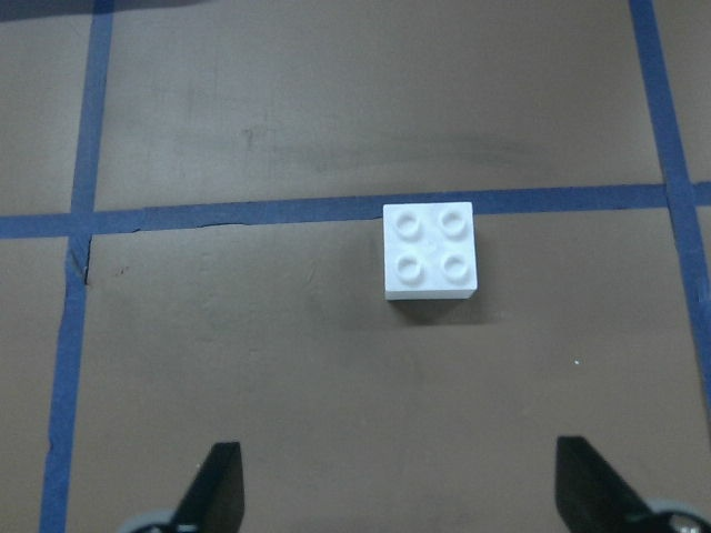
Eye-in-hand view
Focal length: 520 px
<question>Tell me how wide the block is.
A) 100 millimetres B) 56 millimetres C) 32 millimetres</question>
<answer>C</answer>
